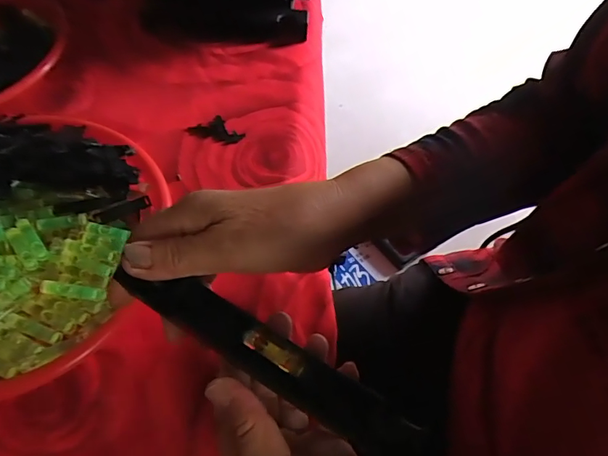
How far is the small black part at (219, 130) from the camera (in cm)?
47.7
